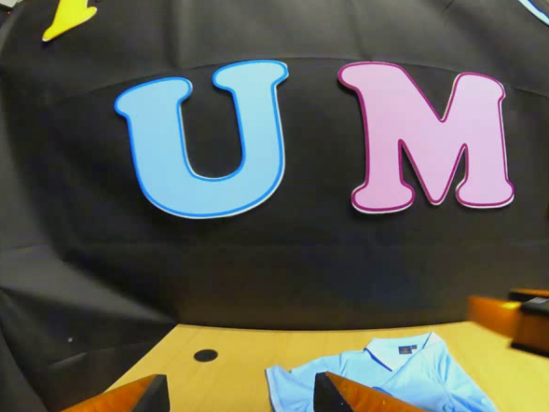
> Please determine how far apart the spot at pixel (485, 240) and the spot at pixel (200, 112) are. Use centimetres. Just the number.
61.5
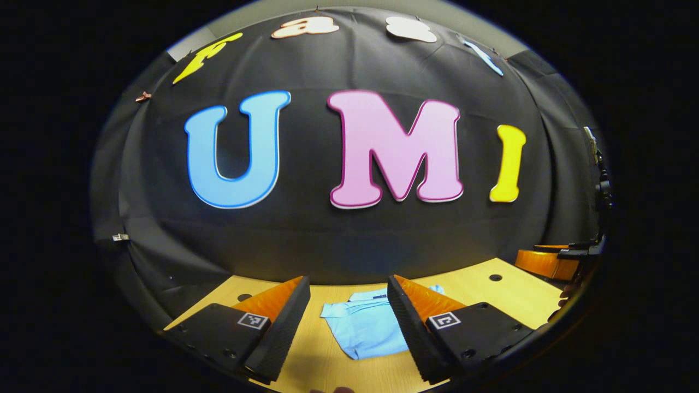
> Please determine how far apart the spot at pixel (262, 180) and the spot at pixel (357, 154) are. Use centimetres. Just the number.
22.5
